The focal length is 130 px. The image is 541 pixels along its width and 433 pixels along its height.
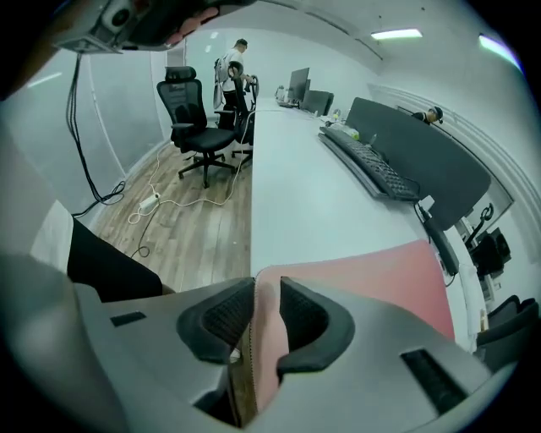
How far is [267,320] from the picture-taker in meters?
0.097

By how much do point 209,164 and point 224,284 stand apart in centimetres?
150.2

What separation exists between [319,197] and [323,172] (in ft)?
0.323

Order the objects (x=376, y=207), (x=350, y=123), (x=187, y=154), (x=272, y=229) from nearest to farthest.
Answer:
(x=272, y=229), (x=376, y=207), (x=350, y=123), (x=187, y=154)

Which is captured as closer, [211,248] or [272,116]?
[272,116]

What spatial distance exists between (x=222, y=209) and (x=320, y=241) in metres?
1.063

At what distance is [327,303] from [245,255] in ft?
2.849

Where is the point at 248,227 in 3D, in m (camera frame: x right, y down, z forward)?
(-0.177, 0.111, 1.020)

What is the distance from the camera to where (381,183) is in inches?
9.06

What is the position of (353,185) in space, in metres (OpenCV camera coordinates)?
(0.195, -0.066, 0.262)

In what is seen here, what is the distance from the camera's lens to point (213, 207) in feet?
3.587

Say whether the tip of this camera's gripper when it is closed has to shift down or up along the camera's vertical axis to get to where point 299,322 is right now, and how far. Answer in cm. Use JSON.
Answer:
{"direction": "down", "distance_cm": 2.5}

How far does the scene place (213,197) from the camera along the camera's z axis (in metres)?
1.169

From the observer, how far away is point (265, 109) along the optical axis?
78.3 centimetres

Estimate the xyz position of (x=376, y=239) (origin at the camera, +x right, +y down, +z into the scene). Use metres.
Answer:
(0.176, 0.042, 0.173)

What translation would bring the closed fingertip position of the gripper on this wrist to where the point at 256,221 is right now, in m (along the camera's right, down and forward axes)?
(-0.010, -0.043, 0.055)

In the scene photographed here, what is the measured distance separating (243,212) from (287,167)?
2.944 feet

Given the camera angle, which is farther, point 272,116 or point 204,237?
point 204,237

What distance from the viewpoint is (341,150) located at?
13.67 inches

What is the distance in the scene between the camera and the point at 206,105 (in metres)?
2.458

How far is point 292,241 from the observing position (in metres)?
0.152

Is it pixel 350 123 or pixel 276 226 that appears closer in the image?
pixel 276 226

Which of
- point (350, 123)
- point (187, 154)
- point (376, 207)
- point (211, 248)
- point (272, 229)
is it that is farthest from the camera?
point (187, 154)

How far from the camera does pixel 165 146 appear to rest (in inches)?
68.51

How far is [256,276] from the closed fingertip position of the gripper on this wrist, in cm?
1.8

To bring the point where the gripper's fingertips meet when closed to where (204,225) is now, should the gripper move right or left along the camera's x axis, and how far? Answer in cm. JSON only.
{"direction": "left", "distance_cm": 52.7}

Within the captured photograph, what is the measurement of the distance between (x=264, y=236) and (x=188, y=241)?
37.53 inches
